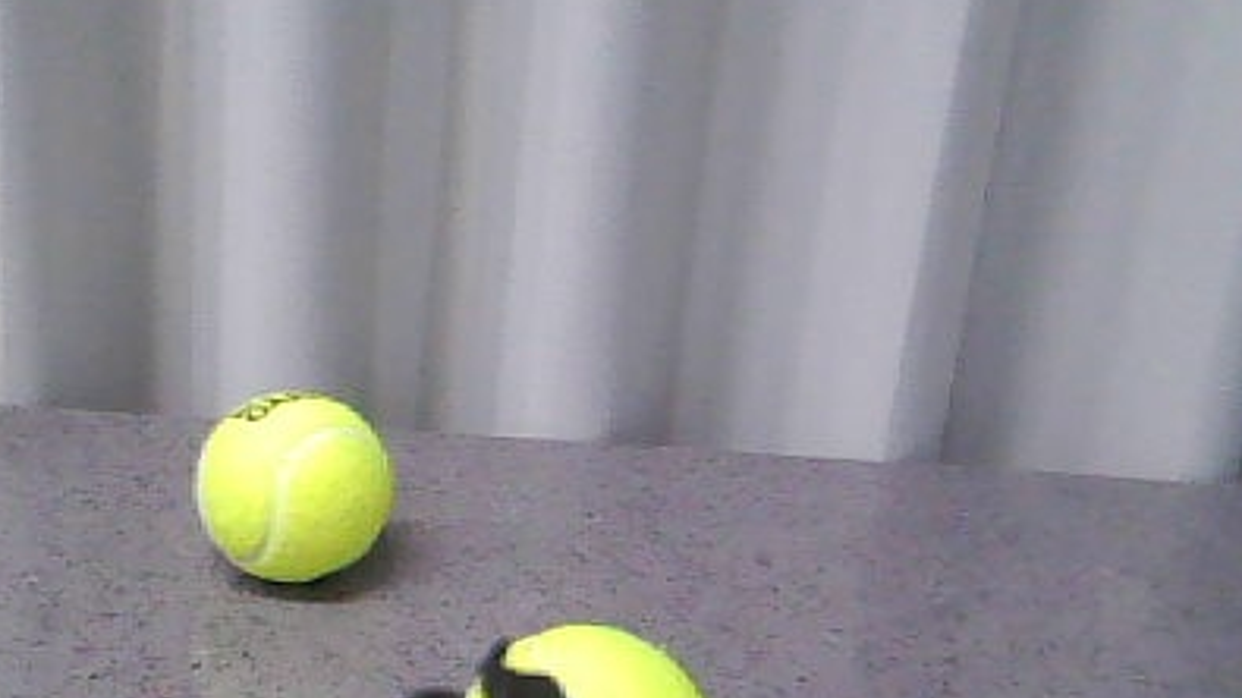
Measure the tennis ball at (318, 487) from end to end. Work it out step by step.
Physical size ≈ 6.7 cm
Edge pixels: (196, 487), (391, 487)
Size in pixels = 391 − 196 = 195 px
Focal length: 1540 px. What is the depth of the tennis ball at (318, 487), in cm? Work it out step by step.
Depth = focal length × physical size / size in pixels = 1540 × 6.7 / 195 = 52.9 cm
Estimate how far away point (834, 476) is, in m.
0.68
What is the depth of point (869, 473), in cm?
68.3
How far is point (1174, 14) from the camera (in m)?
0.65
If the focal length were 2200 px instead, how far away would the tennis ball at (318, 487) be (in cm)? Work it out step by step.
Depth = focal length × physical size / size in pixels = 2200 × 6.7 / 195 = 75.6 cm
